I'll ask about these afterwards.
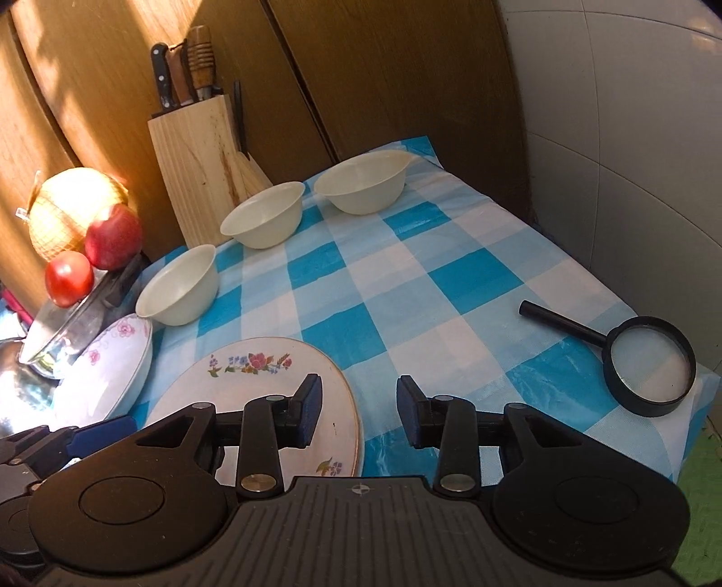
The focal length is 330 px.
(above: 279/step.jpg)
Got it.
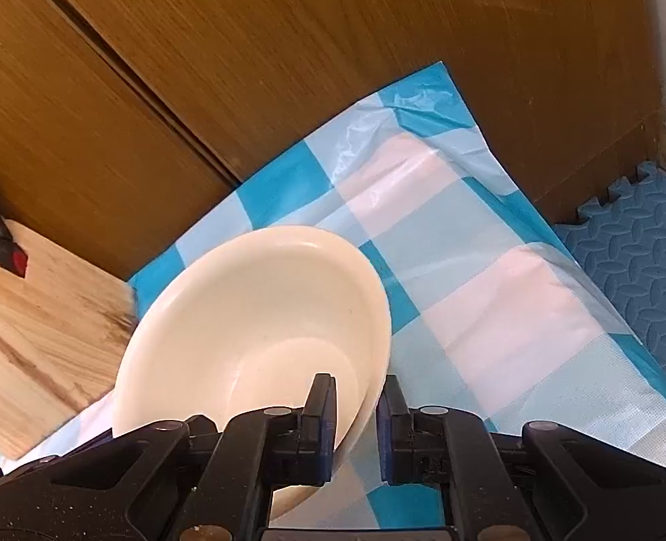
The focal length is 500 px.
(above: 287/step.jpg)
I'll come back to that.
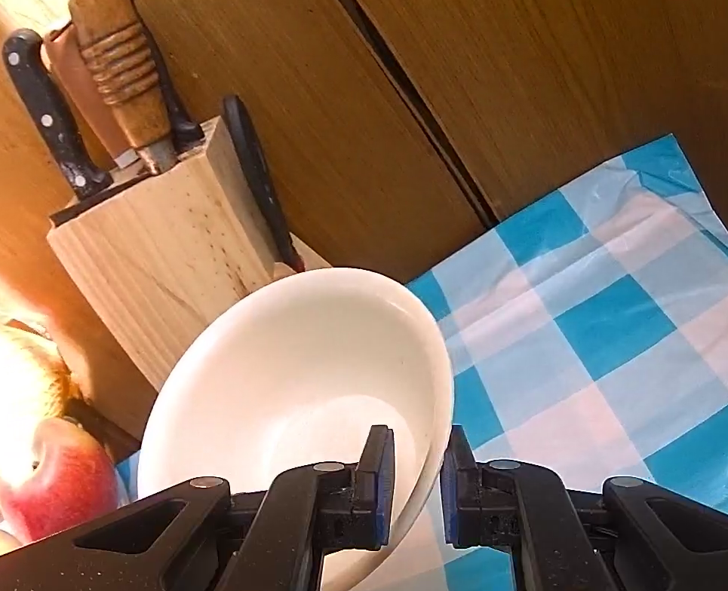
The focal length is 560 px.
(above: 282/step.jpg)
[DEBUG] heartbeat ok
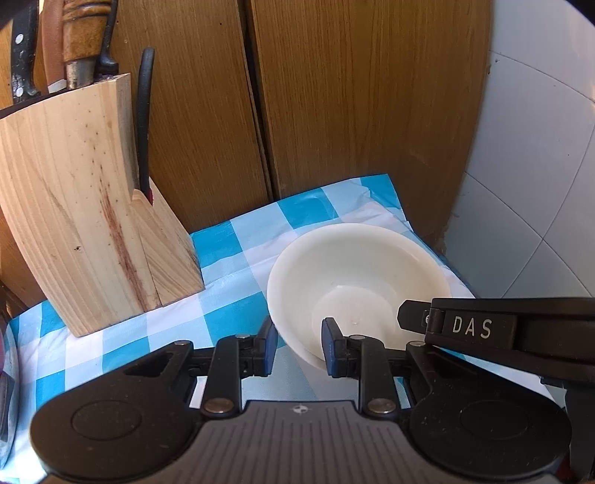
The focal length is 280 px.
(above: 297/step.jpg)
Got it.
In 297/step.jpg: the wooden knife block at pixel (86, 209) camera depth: 14.8 cm
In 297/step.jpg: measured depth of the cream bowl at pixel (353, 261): 18.9 cm
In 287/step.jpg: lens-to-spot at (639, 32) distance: 34.6 cm
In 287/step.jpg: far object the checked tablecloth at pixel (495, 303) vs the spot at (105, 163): the spot at (105, 163)
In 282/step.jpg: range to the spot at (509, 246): 39.2 cm
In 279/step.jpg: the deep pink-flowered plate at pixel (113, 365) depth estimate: 33.0 cm
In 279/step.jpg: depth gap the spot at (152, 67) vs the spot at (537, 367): 15.7 cm
